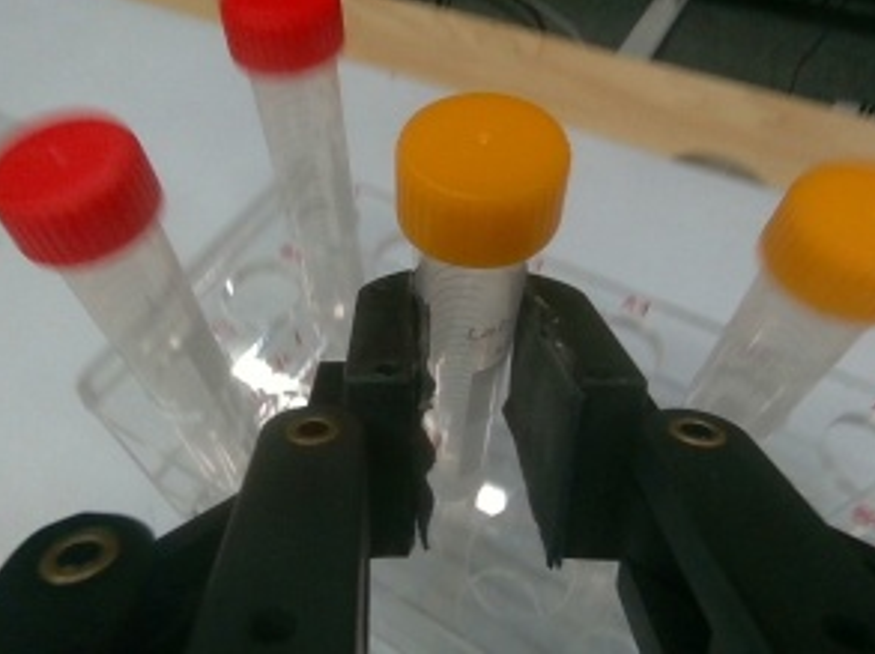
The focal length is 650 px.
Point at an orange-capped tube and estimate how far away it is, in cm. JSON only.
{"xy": [861, 243], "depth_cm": 8.1}
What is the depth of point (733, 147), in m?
0.301
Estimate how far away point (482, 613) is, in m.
0.164
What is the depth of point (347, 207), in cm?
14.8
